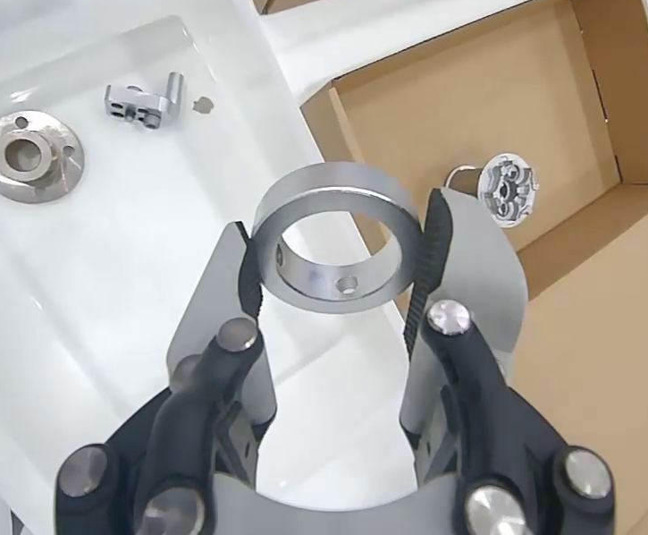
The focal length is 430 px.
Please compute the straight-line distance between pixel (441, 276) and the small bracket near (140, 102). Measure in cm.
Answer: About 24.7 centimetres
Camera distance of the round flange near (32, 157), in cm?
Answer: About 26.0 centimetres
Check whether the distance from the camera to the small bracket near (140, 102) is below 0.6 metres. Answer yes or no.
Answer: Yes
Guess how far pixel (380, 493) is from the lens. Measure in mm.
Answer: About 397 millimetres
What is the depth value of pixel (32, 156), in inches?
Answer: About 10.2 inches
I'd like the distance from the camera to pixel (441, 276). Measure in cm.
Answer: About 9.9 centimetres
